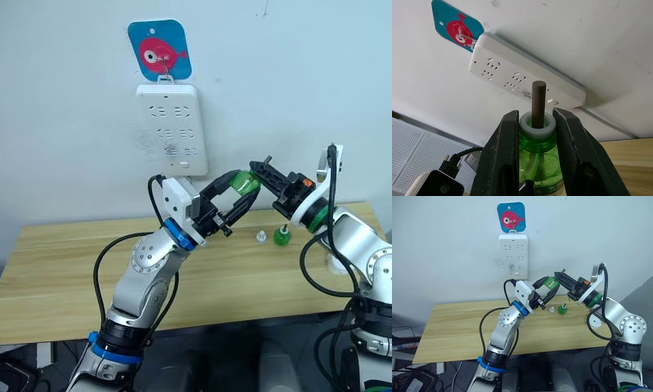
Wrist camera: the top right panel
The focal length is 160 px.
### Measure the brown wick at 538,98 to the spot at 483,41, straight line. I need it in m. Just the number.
0.134

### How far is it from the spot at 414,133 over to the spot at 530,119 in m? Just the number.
1.185

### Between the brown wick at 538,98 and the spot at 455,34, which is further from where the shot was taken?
spot at 455,34

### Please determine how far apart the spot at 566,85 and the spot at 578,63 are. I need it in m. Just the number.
0.032

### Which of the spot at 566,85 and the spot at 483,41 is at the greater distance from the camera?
spot at 566,85

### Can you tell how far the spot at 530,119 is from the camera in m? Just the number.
0.093

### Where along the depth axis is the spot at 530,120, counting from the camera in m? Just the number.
0.093

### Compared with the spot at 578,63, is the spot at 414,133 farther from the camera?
Yep

